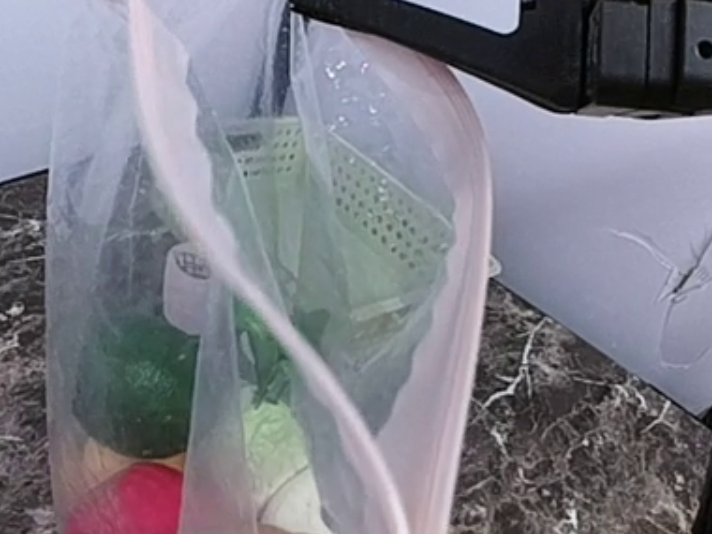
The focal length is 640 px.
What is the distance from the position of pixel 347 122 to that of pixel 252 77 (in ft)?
0.112

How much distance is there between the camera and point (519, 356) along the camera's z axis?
24.09 inches

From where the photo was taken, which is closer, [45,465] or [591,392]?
[45,465]

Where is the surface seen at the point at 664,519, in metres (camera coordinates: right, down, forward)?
(0.265, 0.215, 0.479)

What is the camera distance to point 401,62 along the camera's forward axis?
15.0 cm

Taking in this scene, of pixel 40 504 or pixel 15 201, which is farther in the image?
pixel 15 201

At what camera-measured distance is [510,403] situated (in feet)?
1.803

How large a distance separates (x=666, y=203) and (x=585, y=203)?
0.313ft

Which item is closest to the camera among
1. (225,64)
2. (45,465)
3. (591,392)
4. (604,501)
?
(225,64)

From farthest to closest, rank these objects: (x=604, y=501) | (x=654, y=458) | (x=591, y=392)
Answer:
1. (x=591, y=392)
2. (x=654, y=458)
3. (x=604, y=501)

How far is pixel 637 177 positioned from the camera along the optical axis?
2.184ft

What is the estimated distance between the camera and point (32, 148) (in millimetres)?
618

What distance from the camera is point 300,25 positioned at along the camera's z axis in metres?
0.164

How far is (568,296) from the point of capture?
75.5cm

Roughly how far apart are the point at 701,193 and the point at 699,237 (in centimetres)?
4.9

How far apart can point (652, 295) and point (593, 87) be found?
25.98 inches

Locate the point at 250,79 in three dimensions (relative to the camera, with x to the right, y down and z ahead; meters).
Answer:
(-0.030, -0.052, 0.173)

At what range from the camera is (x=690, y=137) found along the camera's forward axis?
2.031 ft

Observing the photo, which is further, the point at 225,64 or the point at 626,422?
the point at 626,422

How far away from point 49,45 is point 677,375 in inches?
31.02

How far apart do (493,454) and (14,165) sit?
54.9 centimetres

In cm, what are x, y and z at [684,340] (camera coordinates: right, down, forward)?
(38.6, 8.1, 68.4)

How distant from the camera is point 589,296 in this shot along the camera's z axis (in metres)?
0.740
